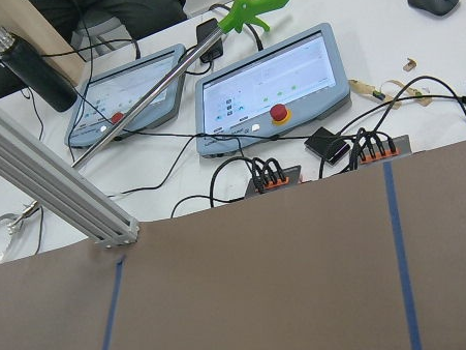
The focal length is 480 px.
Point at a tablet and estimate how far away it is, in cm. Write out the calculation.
Pixel: (291, 83)
Edges: (196, 126), (340, 62)
Size in pixels = sqrt((340 - 196)**2 + (126 - 62)**2) = 158 px
True size ~ 29.3 cm
Distance = focal length * true size / size in pixels = 480 * 29.3 / 158 = 89.0 cm
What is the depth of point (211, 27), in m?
1.081
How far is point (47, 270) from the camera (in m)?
0.758
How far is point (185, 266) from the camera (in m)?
0.648
